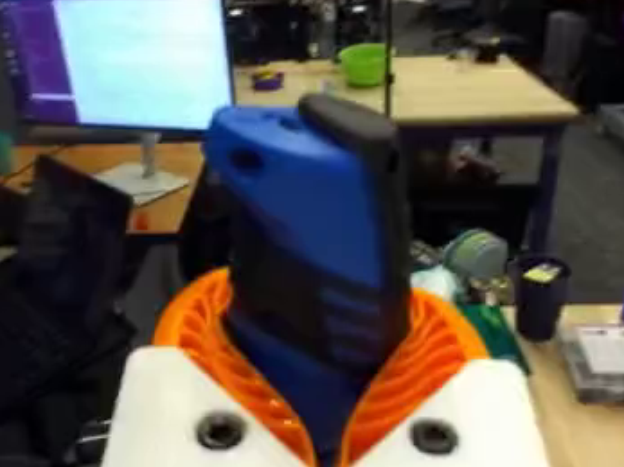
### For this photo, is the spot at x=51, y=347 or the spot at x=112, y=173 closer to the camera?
The spot at x=51, y=347

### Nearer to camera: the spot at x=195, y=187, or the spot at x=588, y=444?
The spot at x=588, y=444

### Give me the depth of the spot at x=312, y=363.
Approximately 0.149m

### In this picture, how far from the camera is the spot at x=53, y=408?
Approximately 0.802m

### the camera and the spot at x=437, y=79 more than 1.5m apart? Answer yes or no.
Yes

